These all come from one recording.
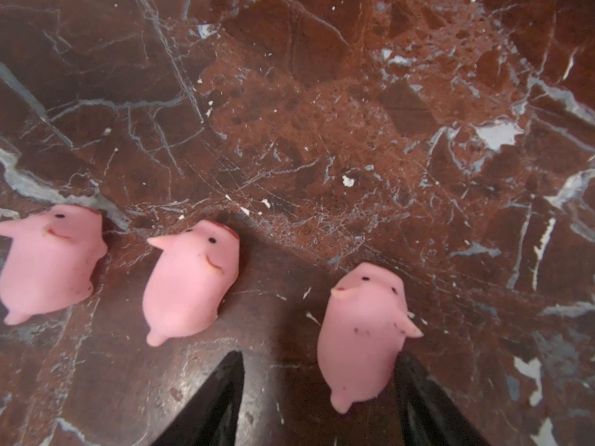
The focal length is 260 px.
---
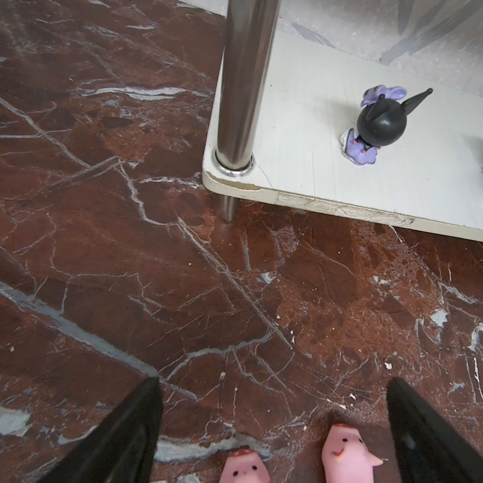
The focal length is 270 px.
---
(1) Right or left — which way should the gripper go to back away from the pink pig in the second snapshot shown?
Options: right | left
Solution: left
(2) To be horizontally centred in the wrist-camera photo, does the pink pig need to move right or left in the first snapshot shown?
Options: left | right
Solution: right
